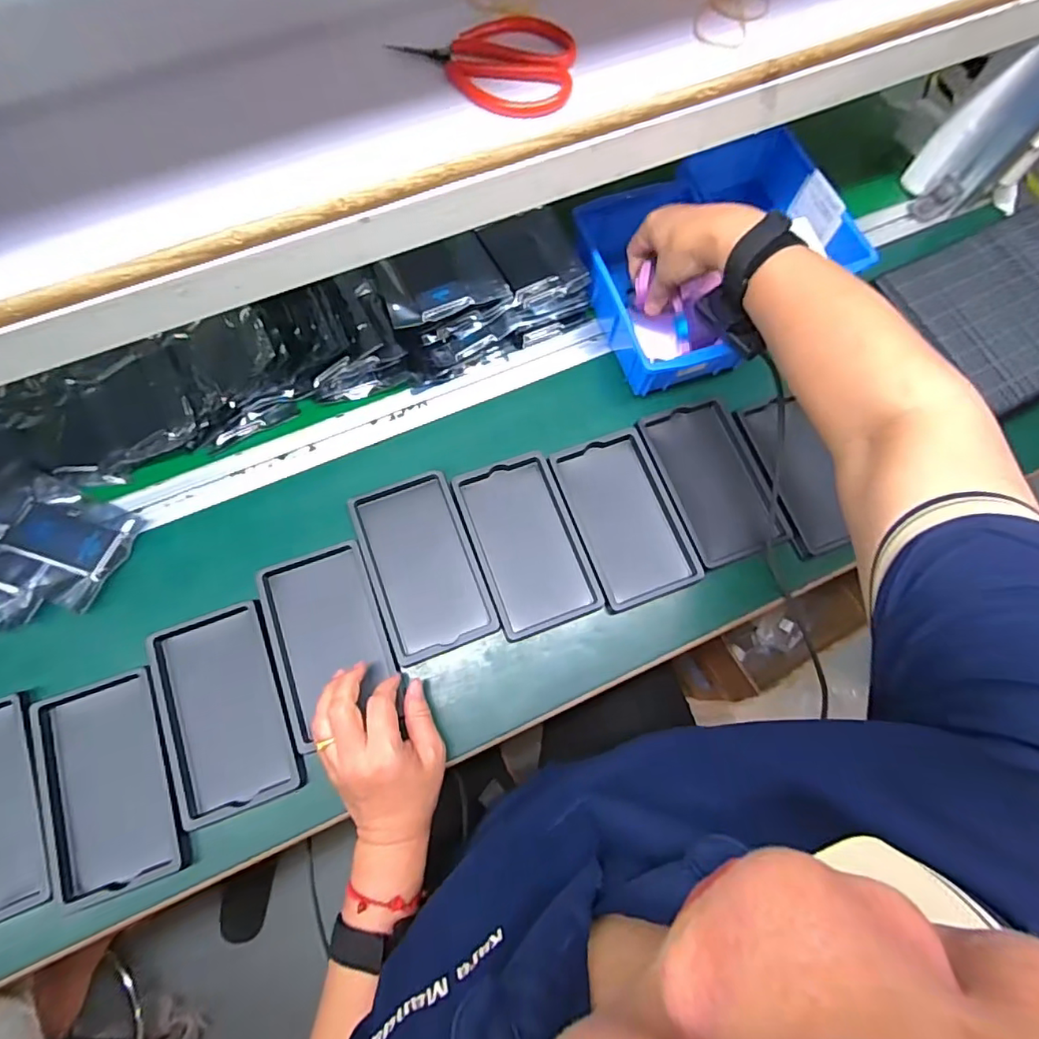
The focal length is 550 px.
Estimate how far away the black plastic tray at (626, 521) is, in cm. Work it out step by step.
Edge pixels: (591, 442), (656, 598)
Real size ~ 15.9 cm
Apparent size = sqrt((656 - 591)**2 + (598 - 442)**2) = 169 px
Depth = focal length * real size / apparent size = 550 * 15.9 / 169 = 51.7 cm
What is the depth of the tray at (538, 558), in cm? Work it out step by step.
Edge pixels: (497, 465), (556, 625)
Real size ~ 15.8 cm
Apparent size = sqrt((556 - 497)**2 + (625 - 465)**2) = 171 px
Depth = focal length * real size / apparent size = 550 * 15.8 / 171 = 50.8 cm
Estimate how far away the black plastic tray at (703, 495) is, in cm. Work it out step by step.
Edge pixels: (678, 408), (748, 555)
Real size ~ 15.6 cm
Apparent size = sqrt((748 - 678)**2 + (555 - 408)**2) = 163 px
Depth = focal length * real size / apparent size = 550 * 15.6 / 163 = 52.6 cm
